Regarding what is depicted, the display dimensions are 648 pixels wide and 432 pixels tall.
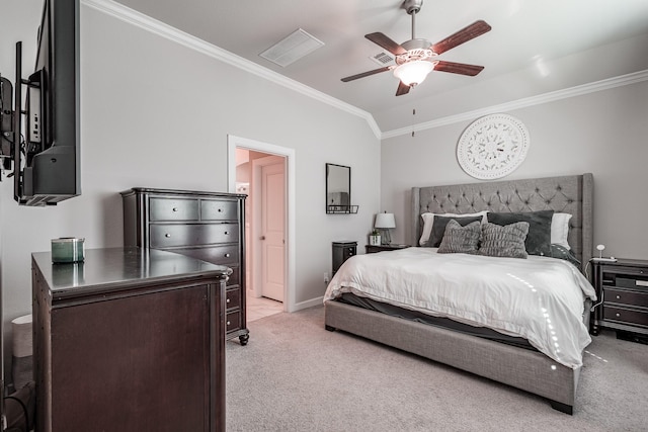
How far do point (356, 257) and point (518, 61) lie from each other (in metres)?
2.71

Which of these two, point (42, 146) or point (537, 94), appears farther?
point (537, 94)

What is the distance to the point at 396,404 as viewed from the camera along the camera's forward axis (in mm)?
2018

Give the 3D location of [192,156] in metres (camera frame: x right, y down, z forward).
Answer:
(-1.27, -0.58, 3.06)

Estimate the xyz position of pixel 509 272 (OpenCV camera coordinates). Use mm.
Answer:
(1366, 417, 2336)

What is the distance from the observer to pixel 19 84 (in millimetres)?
1076

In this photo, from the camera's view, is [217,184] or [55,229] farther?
[217,184]

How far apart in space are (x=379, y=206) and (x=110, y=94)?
3.96 meters

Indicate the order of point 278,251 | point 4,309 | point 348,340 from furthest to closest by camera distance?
1. point 278,251
2. point 348,340
3. point 4,309

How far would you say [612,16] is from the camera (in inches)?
103

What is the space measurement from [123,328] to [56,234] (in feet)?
6.74

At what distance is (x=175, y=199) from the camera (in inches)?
99.3

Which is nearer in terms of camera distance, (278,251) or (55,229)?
(55,229)

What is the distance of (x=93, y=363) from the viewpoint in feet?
2.55

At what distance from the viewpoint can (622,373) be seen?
238cm

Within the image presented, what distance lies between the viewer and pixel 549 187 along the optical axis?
12.2 feet

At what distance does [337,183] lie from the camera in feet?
15.0

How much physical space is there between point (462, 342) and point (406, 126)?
3.55 m

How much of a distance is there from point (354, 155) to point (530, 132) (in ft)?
7.51

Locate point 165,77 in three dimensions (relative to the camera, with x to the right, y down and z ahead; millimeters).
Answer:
(-1437, -1258, 2881)

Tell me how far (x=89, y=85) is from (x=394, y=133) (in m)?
4.03

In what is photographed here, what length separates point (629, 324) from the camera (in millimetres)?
2936

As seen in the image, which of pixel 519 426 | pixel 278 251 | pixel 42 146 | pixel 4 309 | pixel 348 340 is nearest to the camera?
pixel 42 146
